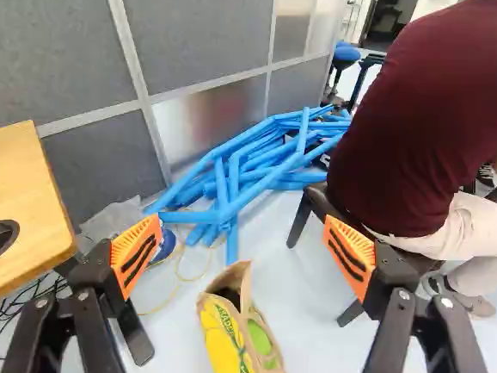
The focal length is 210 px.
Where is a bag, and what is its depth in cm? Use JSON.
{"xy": [240, 343], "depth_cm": 60.5}
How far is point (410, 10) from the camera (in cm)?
493.1
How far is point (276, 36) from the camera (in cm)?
128.8
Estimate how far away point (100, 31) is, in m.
0.702
